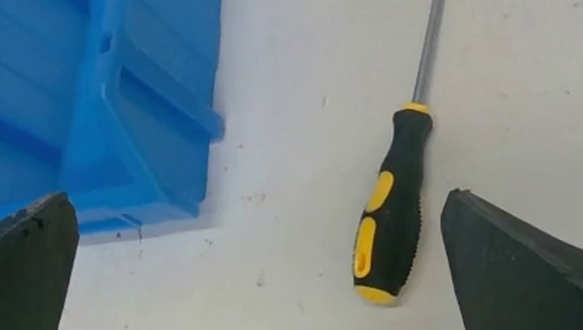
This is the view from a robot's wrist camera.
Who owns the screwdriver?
The photo can't show that.

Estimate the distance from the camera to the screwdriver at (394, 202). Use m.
0.308 m

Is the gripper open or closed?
The gripper is open.

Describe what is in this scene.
A screwdriver with a black and yellow handle lies on a pale, slightly marked surface. A blue plastic bin is at the upper left, and two dark gripper fingers show at the left and right edges.

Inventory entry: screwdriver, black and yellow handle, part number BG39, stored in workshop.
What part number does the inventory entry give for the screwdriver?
BG39

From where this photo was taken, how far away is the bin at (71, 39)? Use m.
0.485 m

